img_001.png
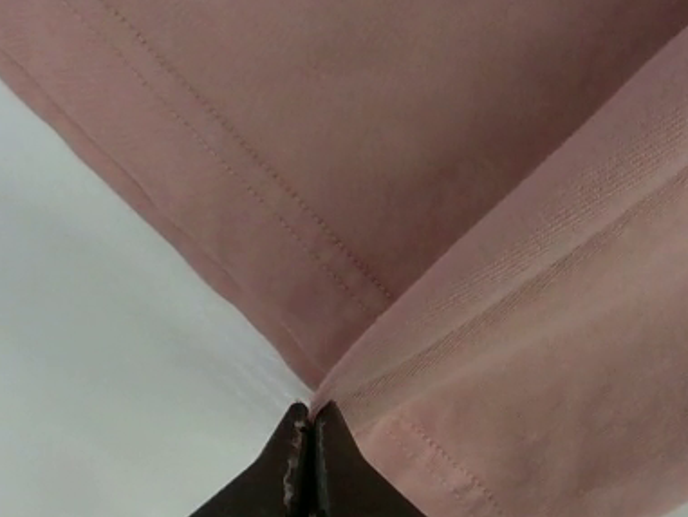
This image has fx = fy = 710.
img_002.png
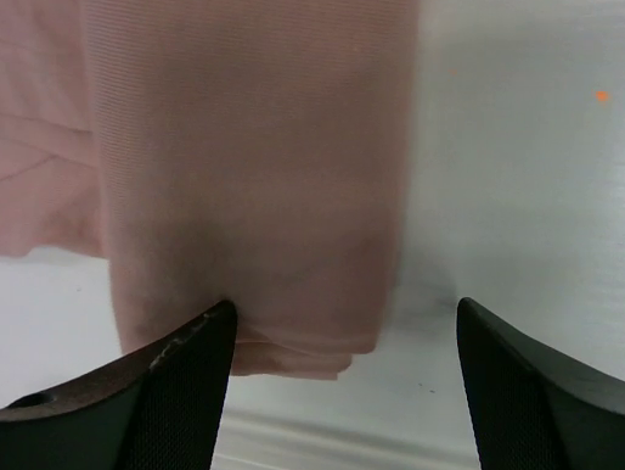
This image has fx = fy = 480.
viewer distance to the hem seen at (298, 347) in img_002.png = 161 millimeters
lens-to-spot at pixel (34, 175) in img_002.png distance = 194 millimeters
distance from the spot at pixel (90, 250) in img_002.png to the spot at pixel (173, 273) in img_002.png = 82 millimeters
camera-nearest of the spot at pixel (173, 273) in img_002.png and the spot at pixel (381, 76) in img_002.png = the spot at pixel (381, 76) in img_002.png
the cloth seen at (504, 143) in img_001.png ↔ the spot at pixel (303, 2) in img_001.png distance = 51 millimeters
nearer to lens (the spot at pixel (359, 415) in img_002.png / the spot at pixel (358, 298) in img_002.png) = the spot at pixel (358, 298) in img_002.png
